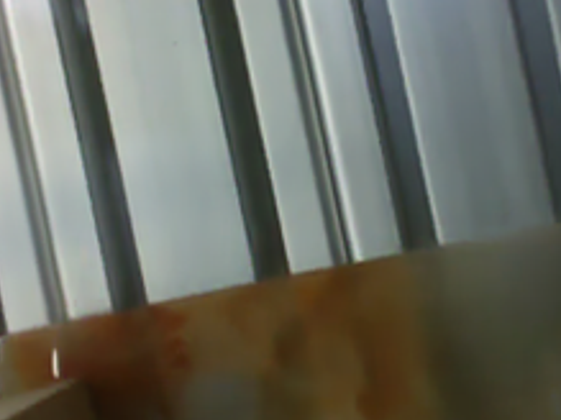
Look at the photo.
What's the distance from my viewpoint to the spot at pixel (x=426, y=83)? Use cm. 29.8 centimetres.
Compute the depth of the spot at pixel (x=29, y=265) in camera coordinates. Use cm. 31.9 centimetres.
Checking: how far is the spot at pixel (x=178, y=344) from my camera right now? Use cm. 31.2 centimetres.
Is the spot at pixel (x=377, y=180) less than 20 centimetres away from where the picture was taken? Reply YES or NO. NO.
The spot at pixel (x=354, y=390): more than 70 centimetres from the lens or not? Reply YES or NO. NO.
